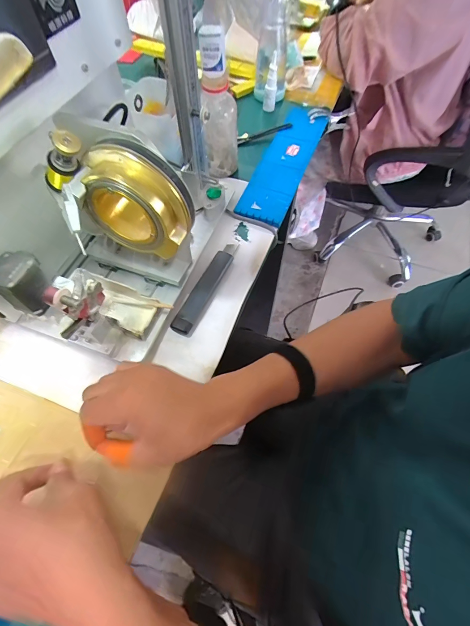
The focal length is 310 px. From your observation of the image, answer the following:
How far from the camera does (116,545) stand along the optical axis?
0.757 ft

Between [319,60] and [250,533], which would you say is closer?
[250,533]

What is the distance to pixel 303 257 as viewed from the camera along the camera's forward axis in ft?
4.496

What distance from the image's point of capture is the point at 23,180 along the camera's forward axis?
33.8cm

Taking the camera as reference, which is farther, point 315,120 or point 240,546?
point 315,120

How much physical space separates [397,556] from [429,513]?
47 mm

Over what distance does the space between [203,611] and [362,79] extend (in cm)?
93.9

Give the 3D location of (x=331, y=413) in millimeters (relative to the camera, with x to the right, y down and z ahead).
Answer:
(142, 150, 466)

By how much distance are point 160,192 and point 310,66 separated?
66.9cm

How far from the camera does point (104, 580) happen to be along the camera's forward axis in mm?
211

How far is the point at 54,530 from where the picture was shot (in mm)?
221

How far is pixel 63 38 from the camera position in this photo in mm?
313

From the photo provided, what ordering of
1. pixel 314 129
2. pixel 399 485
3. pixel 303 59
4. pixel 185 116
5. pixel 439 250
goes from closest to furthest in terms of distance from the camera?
pixel 399 485 < pixel 185 116 < pixel 314 129 < pixel 303 59 < pixel 439 250

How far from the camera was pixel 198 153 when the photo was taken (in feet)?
1.574

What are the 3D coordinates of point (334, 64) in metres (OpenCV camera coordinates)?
(0.219, -0.551, 0.694)

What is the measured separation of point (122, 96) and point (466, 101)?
87.5cm

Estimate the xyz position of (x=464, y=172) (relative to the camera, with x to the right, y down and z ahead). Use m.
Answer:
(0.652, -0.399, 0.890)

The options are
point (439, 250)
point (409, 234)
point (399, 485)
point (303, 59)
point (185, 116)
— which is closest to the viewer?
point (399, 485)

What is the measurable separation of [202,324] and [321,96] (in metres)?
0.605

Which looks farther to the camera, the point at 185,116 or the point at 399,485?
the point at 185,116

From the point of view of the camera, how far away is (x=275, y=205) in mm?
525

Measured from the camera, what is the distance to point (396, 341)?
35.4 centimetres

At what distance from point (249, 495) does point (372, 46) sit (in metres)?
0.850
